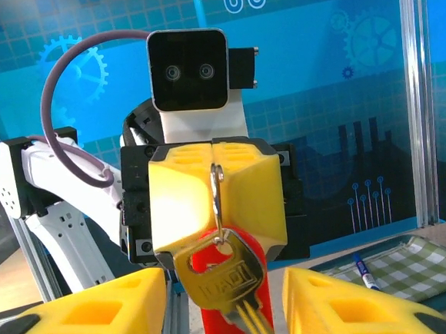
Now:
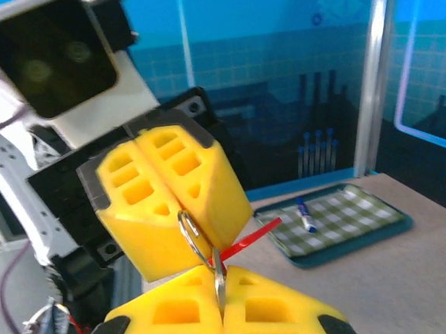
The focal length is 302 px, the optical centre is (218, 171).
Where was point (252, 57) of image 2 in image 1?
[287, 115]
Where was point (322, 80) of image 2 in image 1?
[363, 128]
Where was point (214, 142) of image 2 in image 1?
moved
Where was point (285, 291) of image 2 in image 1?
on the gripper
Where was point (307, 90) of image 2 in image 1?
[349, 140]
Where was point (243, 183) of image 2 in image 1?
moved
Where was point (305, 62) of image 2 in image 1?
[342, 113]
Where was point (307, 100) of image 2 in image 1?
[349, 150]
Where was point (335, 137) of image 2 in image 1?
[388, 185]
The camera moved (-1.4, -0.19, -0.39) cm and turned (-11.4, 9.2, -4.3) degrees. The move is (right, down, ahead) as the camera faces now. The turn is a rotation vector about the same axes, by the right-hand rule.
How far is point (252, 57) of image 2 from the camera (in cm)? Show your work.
Same point in image 1: (287, 115)
Lens distortion: small
With the camera's turn undone = (287, 115) rotated by (11.4, -9.2, 4.3) degrees = (246, 56)
Disparity in x = 246 − 252 = -6 px, too small to triangulate
Estimated depth ≈ 72.5 cm
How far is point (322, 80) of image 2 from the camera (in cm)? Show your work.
Same point in image 1: (363, 128)
Lens distortion: small
With the camera's turn undone = (363, 128) rotated by (11.4, -9.2, 4.3) degrees = (317, 78)
Disparity in x = 317 − 322 = -5 px, too small to triangulate
Estimated depth ≈ 79.6 cm
